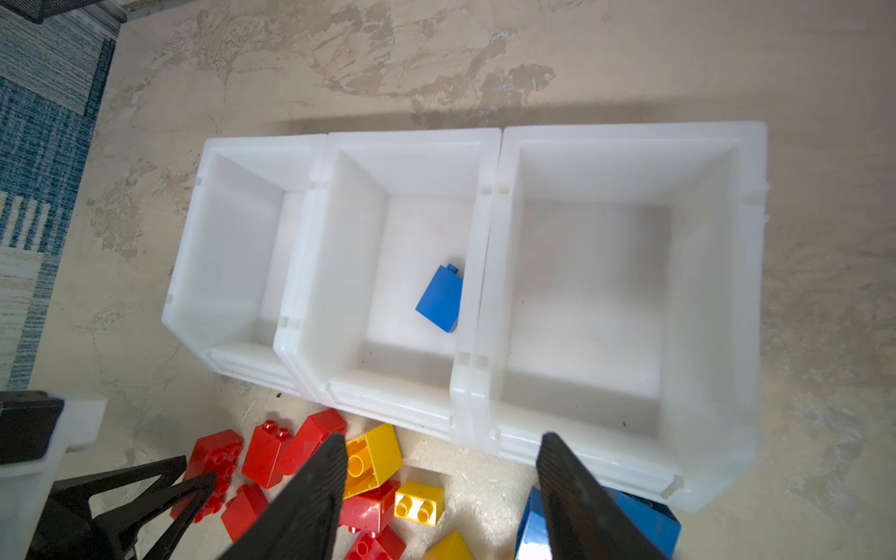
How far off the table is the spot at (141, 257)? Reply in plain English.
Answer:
Measured up from the table, the spot at (141, 257) is at 0 cm.
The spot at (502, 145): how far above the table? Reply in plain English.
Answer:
Relative to the table, the height of the spot at (502, 145) is 8 cm.
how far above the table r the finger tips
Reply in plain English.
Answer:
The tool tip's height over the table is 15 cm.
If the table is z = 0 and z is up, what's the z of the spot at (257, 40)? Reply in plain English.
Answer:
Measured up from the table, the spot at (257, 40) is at 0 cm.
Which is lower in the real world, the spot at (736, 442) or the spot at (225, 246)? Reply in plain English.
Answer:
The one that's lower is the spot at (225, 246).
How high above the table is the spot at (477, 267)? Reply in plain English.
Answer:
Relative to the table, the height of the spot at (477, 267) is 8 cm.
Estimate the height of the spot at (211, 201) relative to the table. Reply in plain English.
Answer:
Measured up from the table, the spot at (211, 201) is at 7 cm.
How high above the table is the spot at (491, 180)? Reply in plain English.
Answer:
Relative to the table, the height of the spot at (491, 180) is 8 cm.
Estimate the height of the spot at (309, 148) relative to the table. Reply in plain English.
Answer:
The spot at (309, 148) is 8 cm above the table.
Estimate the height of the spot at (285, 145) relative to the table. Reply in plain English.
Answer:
Measured up from the table, the spot at (285, 145) is at 8 cm.
